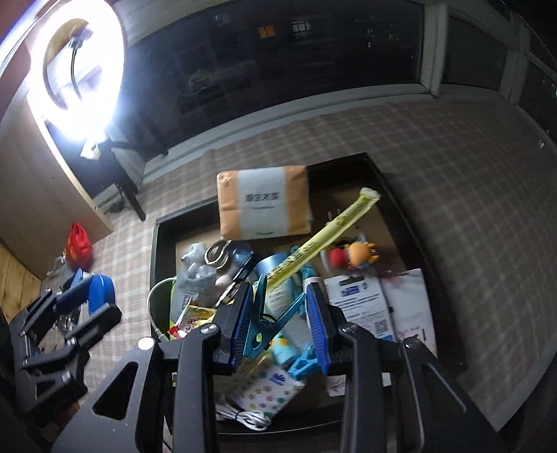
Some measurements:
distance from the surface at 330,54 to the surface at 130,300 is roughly 755 mm
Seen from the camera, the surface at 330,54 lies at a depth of 423 mm.
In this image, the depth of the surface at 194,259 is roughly 279 mm.
